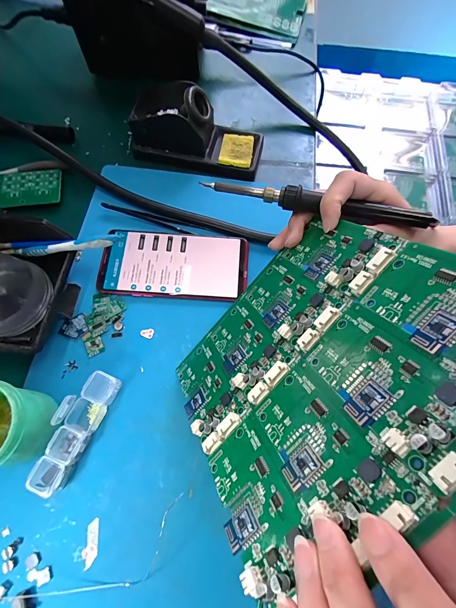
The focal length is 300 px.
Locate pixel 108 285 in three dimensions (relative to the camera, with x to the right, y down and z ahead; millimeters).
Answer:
(-122, -18, 309)

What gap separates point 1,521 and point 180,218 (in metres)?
0.319

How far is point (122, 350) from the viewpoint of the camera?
0.958ft

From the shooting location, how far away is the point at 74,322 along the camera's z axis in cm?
29.9

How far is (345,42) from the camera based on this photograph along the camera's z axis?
5.317 feet

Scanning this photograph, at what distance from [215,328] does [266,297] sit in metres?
0.058

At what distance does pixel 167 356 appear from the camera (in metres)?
0.291

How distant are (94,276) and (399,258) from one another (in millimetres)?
276

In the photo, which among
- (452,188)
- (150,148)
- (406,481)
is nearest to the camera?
(406,481)

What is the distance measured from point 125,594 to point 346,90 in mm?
1064

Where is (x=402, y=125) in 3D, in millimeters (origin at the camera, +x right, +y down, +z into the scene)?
(499, -510, 877)

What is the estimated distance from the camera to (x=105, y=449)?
257 mm

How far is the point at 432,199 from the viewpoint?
2.224 ft

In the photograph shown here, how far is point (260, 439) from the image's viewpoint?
7.16 inches

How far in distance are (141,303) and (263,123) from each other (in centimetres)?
30.6

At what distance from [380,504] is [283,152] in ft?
1.270

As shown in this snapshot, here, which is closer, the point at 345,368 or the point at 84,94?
the point at 345,368

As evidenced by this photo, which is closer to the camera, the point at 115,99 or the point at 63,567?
the point at 63,567

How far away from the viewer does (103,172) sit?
1.233 feet

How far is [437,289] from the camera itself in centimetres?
15.5

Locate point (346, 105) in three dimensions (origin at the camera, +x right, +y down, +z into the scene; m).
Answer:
(0.330, -0.554, 0.856)

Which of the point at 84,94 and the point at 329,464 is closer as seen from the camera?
the point at 329,464

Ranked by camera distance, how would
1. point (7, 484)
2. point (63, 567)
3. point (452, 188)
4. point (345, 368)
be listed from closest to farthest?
point (345, 368) < point (63, 567) < point (7, 484) < point (452, 188)
